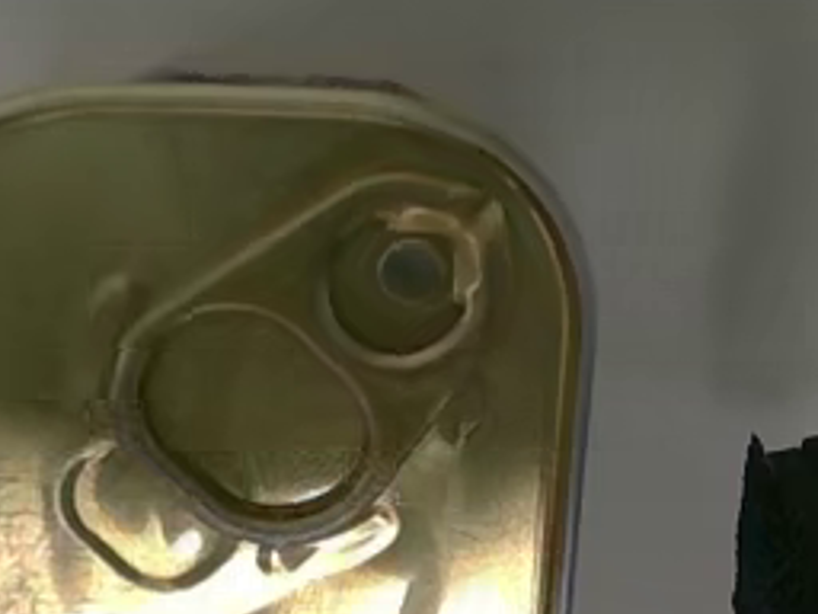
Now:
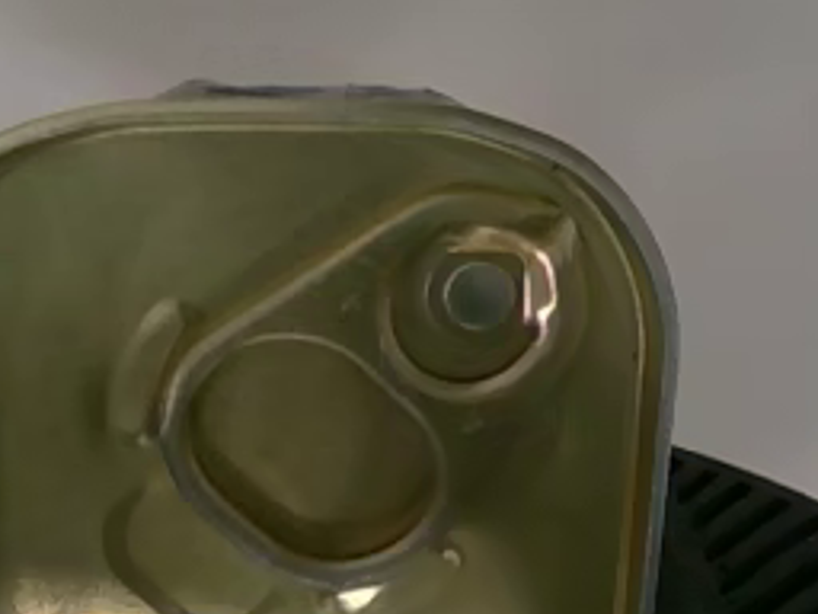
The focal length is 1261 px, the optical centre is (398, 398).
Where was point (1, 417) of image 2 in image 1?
moved
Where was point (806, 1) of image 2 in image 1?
out of view
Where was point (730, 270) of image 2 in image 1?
out of view
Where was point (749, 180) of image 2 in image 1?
out of view
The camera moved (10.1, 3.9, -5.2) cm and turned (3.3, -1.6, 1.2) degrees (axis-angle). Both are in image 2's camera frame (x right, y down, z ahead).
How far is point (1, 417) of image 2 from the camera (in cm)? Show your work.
Match in image 1: it moved, so can't triangulate
Depth by eye ≈ 8.6 cm
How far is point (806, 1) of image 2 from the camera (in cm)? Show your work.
Match in image 1: out of view, so can't triangulate
Depth by eye ≈ 19.3 cm
